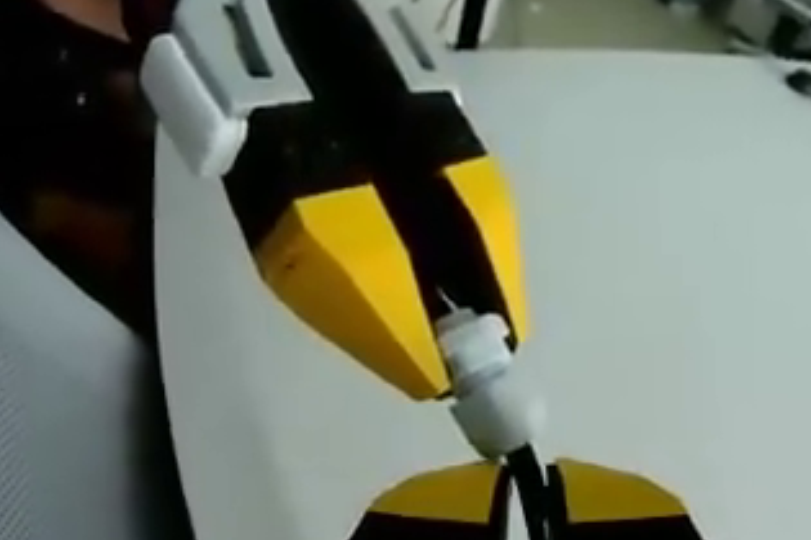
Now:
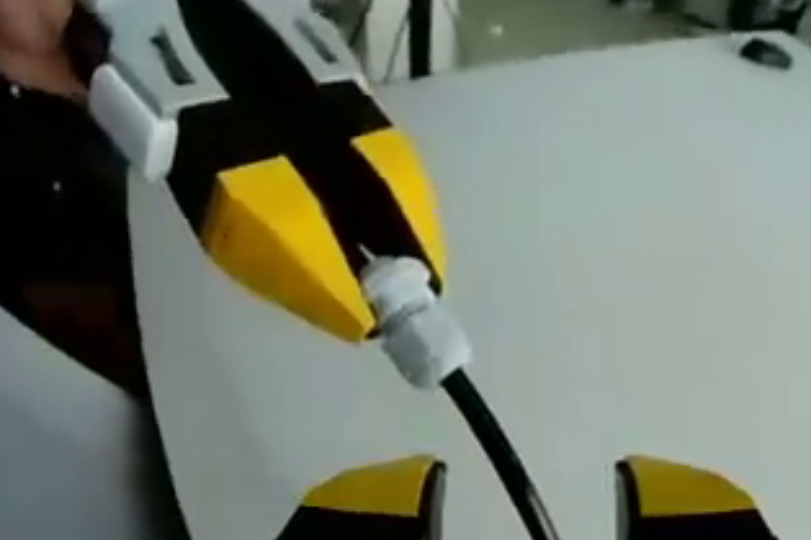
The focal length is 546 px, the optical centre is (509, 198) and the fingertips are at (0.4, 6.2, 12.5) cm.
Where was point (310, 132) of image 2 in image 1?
[395, 150]
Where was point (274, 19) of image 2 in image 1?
[368, 4]
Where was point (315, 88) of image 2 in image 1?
[406, 97]
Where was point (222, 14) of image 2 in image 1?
out of view
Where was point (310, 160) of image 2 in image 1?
[394, 188]
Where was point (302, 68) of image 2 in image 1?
[395, 70]
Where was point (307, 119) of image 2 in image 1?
[393, 133]
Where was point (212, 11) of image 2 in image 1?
out of view
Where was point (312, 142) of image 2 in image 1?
[397, 164]
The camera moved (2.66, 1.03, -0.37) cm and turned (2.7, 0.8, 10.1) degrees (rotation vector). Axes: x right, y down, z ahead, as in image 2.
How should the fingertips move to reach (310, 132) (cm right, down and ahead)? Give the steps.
Same point in image 1: (395, 150)
Lens distortion: too large to triangulate
Depth by eye ≈ 14.6 cm
Right of the camera ≈ -5.6 cm
Down from the camera ≈ -1.9 cm
From the fingertips = (right, down, depth) − fingertips = (-5.6, -1.9, 14.6) − (0.4, 6.2, 12.5) = (-6.0, -8.1, 2.1) cm
Between the fingers? no
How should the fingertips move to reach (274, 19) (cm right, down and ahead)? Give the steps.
Same point in image 1: (368, 4)
Lens distortion: too large to triangulate
Depth by eye ≈ 15.6 cm
Right of the camera ≈ -7.5 cm
Down from the camera ≈ -5.7 cm
From the fingertips = (right, down, depth) − fingertips = (-7.5, -5.7, 15.6) − (0.4, 6.2, 12.5) = (-7.9, -11.9, 3.1) cm
Between the fingers? no
